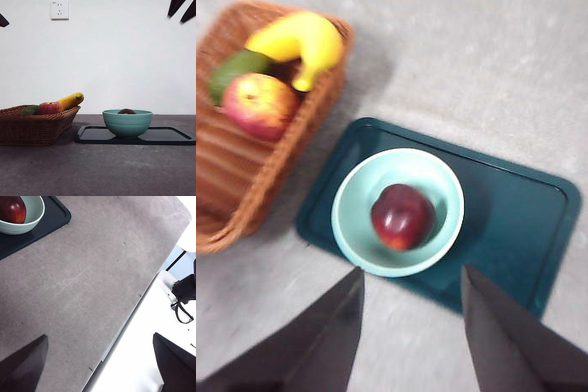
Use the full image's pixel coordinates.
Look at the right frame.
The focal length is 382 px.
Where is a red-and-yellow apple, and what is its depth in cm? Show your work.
Position in the image: (261, 105)
Edge pixels: (230, 83), (290, 123)
Size in pixels = √((290 − 230)² + (123 − 83)²) = 72 px
True size ≈ 7.5 cm
Depth = focal length × true size / size in pixels = 382 × 7.5 / 72 = 39.8 cm
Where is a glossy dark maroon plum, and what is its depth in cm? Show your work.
Position in the image: (402, 216)
Edge pixels: (383, 243), (420, 192)
Size in pixels = √((420 − 383)² + (243 − 192)²) = 63 px
True size ≈ 5.8 cm
Depth = focal length × true size / size in pixels = 382 × 5.8 / 63 = 35.2 cm
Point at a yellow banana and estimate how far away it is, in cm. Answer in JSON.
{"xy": [298, 41], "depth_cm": 42.3}
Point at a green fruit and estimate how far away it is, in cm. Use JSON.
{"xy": [235, 69], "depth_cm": 43.1}
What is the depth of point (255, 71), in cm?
43.5
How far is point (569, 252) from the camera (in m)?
0.360
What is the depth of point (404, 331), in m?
0.360
